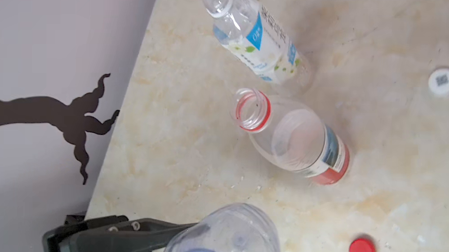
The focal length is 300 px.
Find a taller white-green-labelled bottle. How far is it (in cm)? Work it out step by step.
Location: (248, 32)
Edge pixels: (239, 58), (273, 18)
Size in pixels = sqrt((273 - 239)**2 + (58 - 18)**2) = 52 px
Real size ~ 5.7 cm
Distance from the camera = focal length * real size / size in pixels = 300 * 5.7 / 52 = 32.9 cm
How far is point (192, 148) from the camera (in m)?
0.561
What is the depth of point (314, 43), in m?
0.474
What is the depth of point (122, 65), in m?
0.733
